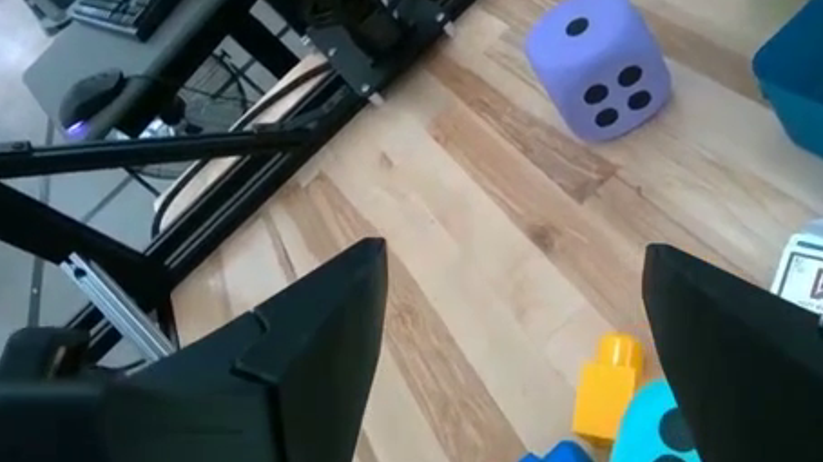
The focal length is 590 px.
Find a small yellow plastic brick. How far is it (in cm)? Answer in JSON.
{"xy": [611, 375], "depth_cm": 31.6}
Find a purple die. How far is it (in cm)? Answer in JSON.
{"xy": [591, 44], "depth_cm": 39.0}
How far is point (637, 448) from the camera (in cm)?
24.5
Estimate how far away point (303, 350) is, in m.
0.066
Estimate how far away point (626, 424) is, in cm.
25.5
